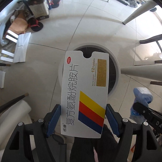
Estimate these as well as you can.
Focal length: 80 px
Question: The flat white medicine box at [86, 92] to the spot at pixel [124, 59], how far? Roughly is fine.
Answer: Approximately 63 centimeters.

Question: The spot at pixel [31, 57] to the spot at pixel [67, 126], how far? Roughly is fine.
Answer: Approximately 58 centimeters.

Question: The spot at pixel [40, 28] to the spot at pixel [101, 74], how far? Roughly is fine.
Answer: Approximately 66 centimeters.

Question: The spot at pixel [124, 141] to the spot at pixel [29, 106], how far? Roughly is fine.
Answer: Approximately 54 centimeters.

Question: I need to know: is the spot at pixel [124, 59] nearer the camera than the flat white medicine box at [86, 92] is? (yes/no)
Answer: no

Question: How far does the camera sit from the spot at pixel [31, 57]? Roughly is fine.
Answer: Maybe 48 centimeters.

